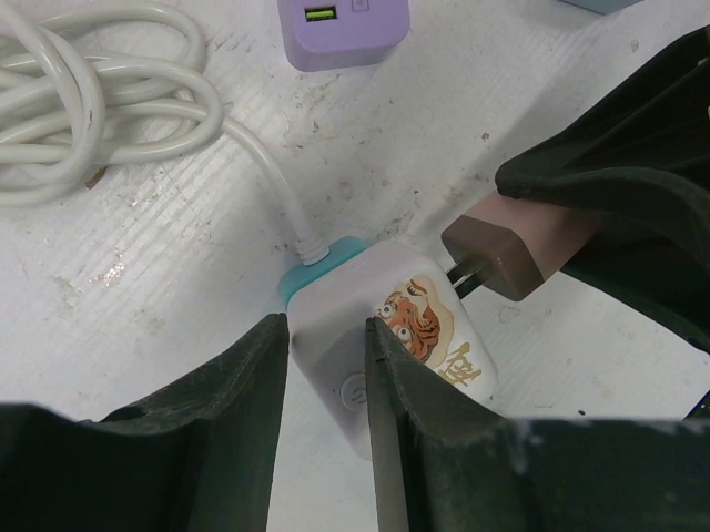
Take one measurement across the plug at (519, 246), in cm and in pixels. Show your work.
Actual size ≈ 4.1 cm
Edge pixels: (481, 200), (546, 279)
Apparent size = √((546 - 481)² + (279 - 200)²) = 102 px
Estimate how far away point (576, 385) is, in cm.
27.9
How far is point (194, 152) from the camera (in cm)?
21.6
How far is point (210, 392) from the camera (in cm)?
8.6
